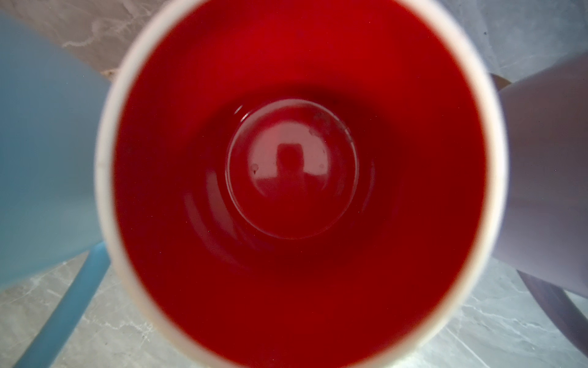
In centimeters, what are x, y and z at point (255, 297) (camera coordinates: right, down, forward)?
(-1.0, 3.5, 6.5)

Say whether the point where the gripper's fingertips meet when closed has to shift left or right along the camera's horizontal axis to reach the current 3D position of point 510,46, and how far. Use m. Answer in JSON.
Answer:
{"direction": "right", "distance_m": 0.155}

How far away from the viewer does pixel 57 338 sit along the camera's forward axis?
0.265 feet

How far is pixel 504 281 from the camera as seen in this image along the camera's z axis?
0.144m

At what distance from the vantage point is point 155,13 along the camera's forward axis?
0.134 metres

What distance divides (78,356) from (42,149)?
167 mm

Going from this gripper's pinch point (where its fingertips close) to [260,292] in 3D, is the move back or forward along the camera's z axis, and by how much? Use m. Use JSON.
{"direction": "back", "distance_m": 0.025}

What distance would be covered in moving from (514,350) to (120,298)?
0.895ft

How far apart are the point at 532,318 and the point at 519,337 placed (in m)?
0.015

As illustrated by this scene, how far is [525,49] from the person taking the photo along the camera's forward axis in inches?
5.59

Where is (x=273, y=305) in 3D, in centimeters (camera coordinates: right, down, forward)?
(-0.4, 3.6, 6.3)

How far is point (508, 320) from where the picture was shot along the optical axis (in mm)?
144

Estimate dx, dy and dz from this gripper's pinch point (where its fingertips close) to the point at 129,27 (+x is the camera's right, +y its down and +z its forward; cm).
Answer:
(-10.2, -14.4, 4.0)

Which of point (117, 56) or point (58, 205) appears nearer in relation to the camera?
point (58, 205)

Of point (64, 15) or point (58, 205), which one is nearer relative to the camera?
point (58, 205)

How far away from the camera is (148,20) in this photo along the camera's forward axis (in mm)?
134

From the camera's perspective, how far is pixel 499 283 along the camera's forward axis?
14.3 centimetres

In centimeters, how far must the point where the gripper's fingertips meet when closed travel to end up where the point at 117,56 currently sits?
17.2

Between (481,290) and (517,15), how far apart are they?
0.587 ft

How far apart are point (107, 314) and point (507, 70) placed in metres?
0.312

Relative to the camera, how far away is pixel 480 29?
14.1cm

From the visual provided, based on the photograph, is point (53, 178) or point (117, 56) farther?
point (117, 56)

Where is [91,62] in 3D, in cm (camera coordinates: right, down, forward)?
(-12.7, -7.1, 13.4)

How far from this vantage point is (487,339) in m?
0.144
